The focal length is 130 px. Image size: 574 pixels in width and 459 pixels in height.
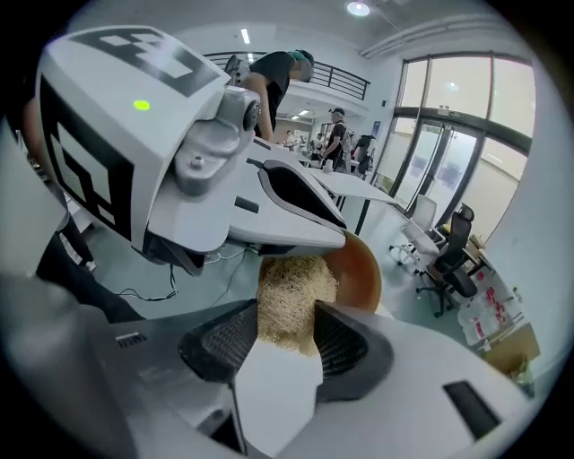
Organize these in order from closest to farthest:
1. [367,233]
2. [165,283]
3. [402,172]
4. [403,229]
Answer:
[165,283]
[403,229]
[367,233]
[402,172]

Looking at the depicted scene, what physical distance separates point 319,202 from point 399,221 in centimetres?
333.2

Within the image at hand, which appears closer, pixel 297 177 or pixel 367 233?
pixel 297 177

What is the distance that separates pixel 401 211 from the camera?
2.78 metres

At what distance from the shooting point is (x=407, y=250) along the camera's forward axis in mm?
1494

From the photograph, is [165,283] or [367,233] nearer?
[165,283]

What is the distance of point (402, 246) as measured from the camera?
164.8 centimetres

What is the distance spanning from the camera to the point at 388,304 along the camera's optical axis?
40.42 inches

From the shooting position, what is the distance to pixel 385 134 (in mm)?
2746

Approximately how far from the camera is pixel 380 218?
2.37 m

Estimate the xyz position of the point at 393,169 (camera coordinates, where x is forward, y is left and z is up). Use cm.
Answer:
(286.8, -283.0, 168.6)

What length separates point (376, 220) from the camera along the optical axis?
2257 mm

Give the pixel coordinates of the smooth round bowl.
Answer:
(360,268)

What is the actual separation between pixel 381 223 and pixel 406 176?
67.38 inches

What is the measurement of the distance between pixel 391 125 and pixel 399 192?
1.93m

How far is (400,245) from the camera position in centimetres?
178.2

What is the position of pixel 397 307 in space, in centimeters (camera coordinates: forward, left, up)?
(99.2, -107.4, -73.2)

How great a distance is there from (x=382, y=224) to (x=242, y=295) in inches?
98.91
